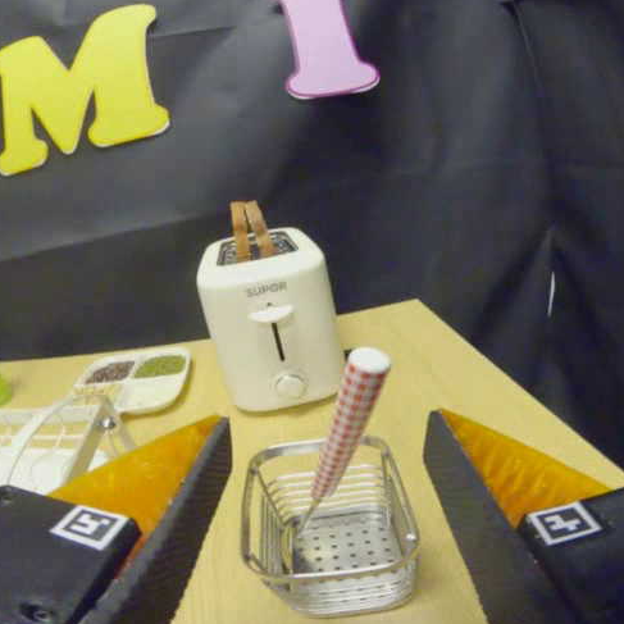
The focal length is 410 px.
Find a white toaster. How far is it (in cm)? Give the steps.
Pixel: (264, 294)
Edge pixels: (209, 333), (334, 306)
Apparent span = √((334 - 209)² + (333 - 306)²) = 128 px
Actual span ≈ 11.7 cm
Depth = focal length · actual span / apparent span = 410 · 11.7 / 128 = 37.5 cm
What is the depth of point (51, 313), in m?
0.618
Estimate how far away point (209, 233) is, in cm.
66.0
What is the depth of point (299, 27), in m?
0.616
